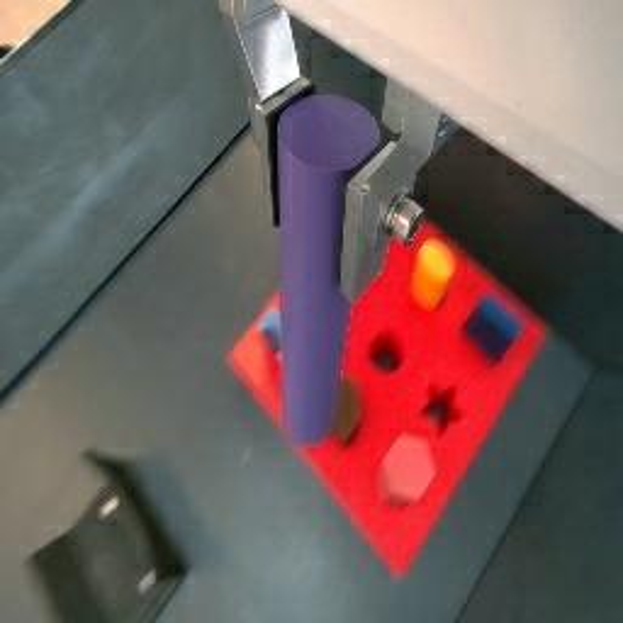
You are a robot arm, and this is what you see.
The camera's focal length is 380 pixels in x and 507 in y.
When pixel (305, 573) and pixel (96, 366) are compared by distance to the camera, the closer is pixel (305, 573).
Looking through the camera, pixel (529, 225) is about 15 inches away.
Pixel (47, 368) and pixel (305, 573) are 15 inches apart.
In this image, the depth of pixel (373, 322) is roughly 16 inches.
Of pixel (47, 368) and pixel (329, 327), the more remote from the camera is pixel (47, 368).
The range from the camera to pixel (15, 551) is 16 inches.
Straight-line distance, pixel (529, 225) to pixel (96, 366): 20 inches.
